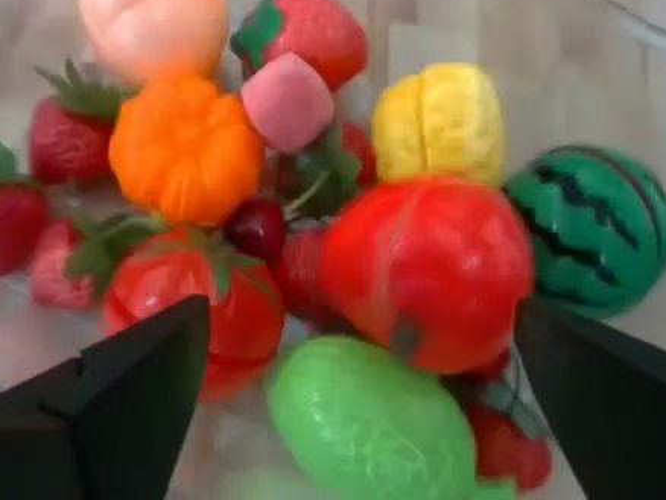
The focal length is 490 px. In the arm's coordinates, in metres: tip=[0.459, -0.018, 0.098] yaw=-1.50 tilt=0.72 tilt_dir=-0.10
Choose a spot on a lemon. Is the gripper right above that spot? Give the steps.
Lemon: pixel (440, 125)
Going straight down, the gripper lands at: (337, 339)
Gap right in the picture ≈ 0.033 m
Gap up in the picture ≈ 0.070 m
Picture right, in the arm's axes = (cos(yaw), sin(yaw)) = (cos(-1.50), sin(-1.50)) = (0.071, -0.997)
Picture up, in the arm's axes = (-sin(yaw), cos(yaw)) = (0.997, 0.071)
Move = gap right * picture right + gap up * picture up = 0.033 * (0.071, -0.997) + 0.070 * (0.997, 0.071) = (0.072, -0.028) m
Goal = tip + move = (0.459, -0.018) + (0.072, -0.028) = (0.531, -0.046) m
Length of the move = sqrt(0.072^2 + (-0.028)^2) = 0.077 m
Lined up (within 0.02 m)? 0.077 >= 0.02, so no
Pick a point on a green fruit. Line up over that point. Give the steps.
Green fruit: pixel (361, 418)
Going straight down, the gripper lands at: (337, 339)
Gap right in the picture ≈ 0.005 m
Gap up in the picture ≈ -0.021 m
Picture right, in the arm's axes = (cos(yaw), sin(yaw)) = (cos(-1.50), sin(-1.50)) = (0.071, -0.997)
Picture up, in the arm's axes = (-sin(yaw), cos(yaw)) = (0.997, 0.071)
Move = gap right * picture right + gap up * picture up = 0.005 * (0.071, -0.997) + (-0.021) * (0.997, 0.071) = (-0.021, -0.006) m
Goal = tip + move = (0.459, -0.018) + (-0.021, -0.006) = (0.438, -0.024) m
Length of the move = sqrt((-0.021)^2 + (-0.006)^2) = 0.022 m
Lined up before moving (within 0.02 m)? 0.022 >= 0.02, so no
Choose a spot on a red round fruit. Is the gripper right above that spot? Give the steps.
Red round fruit: pixel (429, 271)
Going straight down, the gripper lands at: (337, 339)
Gap right in the picture ≈ 0.019 m
Gap up in the picture ≈ 0.015 m
Picture right, in the arm's axes = (cos(yaw), sin(yaw)) = (cos(-1.50), sin(-1.50)) = (0.071, -0.997)
Picture up, in the arm's axes = (-sin(yaw), cos(yaw)) = (0.997, 0.071)
Move = gap right * picture right + gap up * picture up = 0.019 * (0.071, -0.997) + 0.015 * (0.997, 0.071) = (0.016, -0.018) m
Goal = tip + move = (0.459, -0.018) + (0.016, -0.018) = (0.475, -0.036) m
Length of the move = sqrt(0.016^2 + (-0.018)^2) = 0.024 m
Lined up (within 0.02 m)? 0.024 >= 0.02, so no
